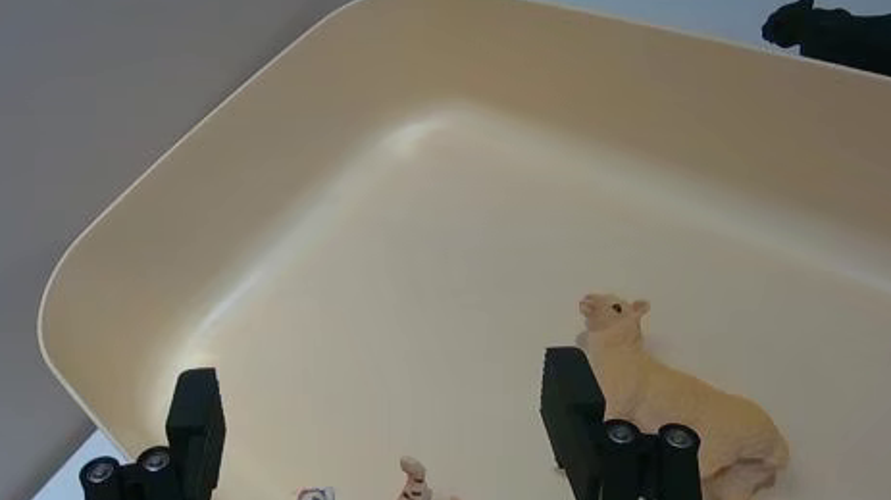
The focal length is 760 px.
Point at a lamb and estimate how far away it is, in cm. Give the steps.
Pixel: (741, 456)
Opposite edges: (593, 295), (751, 498)
Apparent size = sqrt((751 - 593)^2 + (498 - 295)^2) = 257 px
True size ≈ 8.6 cm
Distance from the camera = focal length * true size / apparent size = 760 * 8.6 / 257 = 25.4 cm
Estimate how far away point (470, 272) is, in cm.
34.8
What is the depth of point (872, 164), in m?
0.27
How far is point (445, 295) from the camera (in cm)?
34.4
